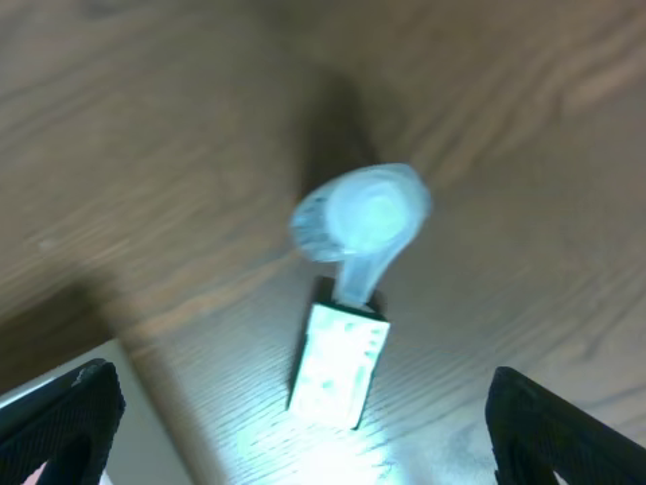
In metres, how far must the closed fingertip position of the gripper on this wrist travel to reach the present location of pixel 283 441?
0.291

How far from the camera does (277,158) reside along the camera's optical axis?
0.340 m

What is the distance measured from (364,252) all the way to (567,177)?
21.1 centimetres

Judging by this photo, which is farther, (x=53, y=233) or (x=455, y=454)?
(x=455, y=454)

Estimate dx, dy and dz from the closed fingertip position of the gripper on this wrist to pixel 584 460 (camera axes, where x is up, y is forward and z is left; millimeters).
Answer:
(3, -30, -44)

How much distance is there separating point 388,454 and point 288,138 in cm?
26.7

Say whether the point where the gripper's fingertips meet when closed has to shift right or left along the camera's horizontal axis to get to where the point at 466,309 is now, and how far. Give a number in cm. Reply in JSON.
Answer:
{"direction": "right", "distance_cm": 11.8}

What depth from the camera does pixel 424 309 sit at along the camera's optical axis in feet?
1.151

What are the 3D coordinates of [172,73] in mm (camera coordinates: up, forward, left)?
(132, 333, 117)

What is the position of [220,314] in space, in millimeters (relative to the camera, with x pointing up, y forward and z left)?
(-58, 346, 83)

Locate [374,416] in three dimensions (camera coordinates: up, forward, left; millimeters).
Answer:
(-141, 356, -41)

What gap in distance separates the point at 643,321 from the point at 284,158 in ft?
1.020

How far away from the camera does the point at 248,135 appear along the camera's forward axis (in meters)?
0.338

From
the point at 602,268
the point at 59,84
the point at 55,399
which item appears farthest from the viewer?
the point at 602,268

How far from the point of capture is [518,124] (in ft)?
1.127

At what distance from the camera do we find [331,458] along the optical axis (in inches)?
14.05

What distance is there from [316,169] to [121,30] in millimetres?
187

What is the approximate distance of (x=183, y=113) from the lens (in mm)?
335

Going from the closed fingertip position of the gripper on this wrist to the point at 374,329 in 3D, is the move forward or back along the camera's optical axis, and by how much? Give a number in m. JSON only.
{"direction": "forward", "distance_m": 0.227}

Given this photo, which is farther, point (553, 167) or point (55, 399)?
point (553, 167)

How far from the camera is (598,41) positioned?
341 millimetres

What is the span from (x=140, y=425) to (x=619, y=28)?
18.56 inches

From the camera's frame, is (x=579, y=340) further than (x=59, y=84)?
Yes

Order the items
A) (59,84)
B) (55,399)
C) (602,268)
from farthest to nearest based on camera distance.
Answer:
(602,268) → (59,84) → (55,399)

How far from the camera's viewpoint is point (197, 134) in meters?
0.336

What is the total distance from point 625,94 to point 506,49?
3.83 inches

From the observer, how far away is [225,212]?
341 mm
